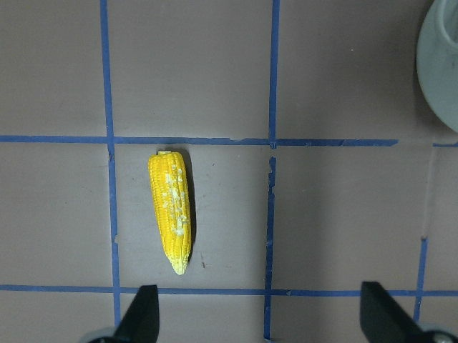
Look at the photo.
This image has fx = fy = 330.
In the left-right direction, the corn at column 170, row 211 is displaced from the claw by ninety-nine millimetres left.
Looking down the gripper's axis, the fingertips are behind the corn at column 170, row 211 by three hundred eleven millimetres.
